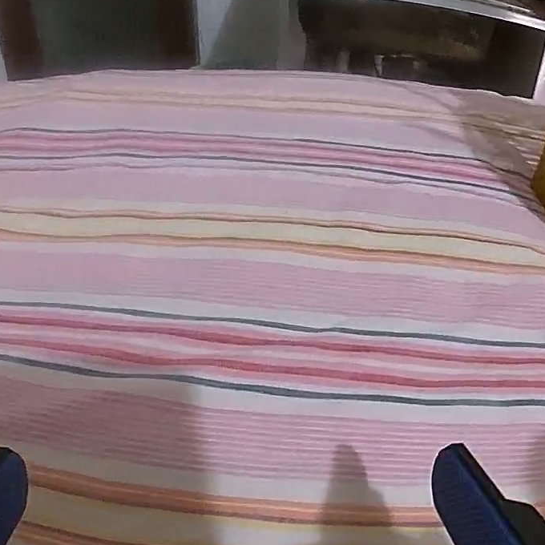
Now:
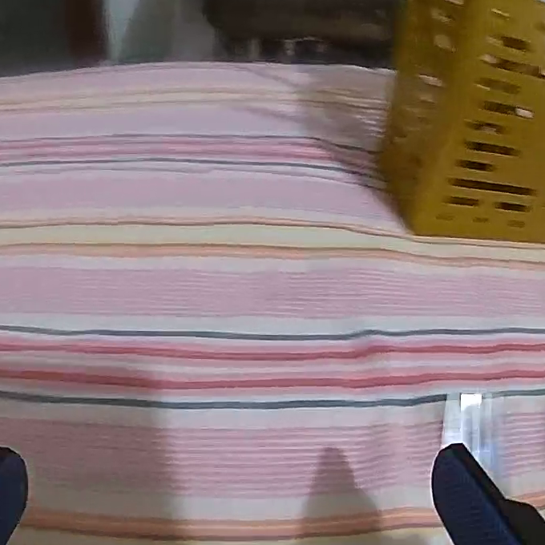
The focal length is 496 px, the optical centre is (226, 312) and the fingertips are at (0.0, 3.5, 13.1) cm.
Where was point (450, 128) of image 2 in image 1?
out of view
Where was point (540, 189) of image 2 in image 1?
out of view
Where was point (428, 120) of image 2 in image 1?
out of view
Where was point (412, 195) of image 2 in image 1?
out of view
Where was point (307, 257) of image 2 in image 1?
[506, 272]
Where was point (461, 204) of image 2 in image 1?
out of view
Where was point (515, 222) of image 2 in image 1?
out of view
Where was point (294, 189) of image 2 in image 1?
[482, 208]
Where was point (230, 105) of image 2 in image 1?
[401, 121]
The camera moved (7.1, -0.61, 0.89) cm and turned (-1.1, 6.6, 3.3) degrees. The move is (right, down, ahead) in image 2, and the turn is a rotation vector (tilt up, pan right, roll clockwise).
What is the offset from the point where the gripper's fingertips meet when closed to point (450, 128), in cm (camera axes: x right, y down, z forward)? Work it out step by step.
Same point in image 1: out of view, so can't triangulate
Depth by eye: about 19.0 cm
Right of the camera: about 9.8 cm
Down from the camera: about -8.0 cm
From the fingertips = (right, down, depth) - fingertips = (9.8, -8.0, 19.0) - (0.0, 3.5, 13.1) = (9.8, -11.5, 5.9) cm
Is that point where the fingertips would close? no
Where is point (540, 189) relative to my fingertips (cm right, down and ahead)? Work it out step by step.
Same point in image 1: out of view, so can't triangulate
Depth by eye: about 20.8 cm
Right of the camera: about 15.9 cm
Down from the camera: about -6.2 cm
From the fingertips = (right, down, depth) - fingertips = (15.9, -6.2, 20.8) - (0.0, 3.5, 13.1) = (15.9, -9.7, 7.7) cm
Is that point where the fingertips would close? no
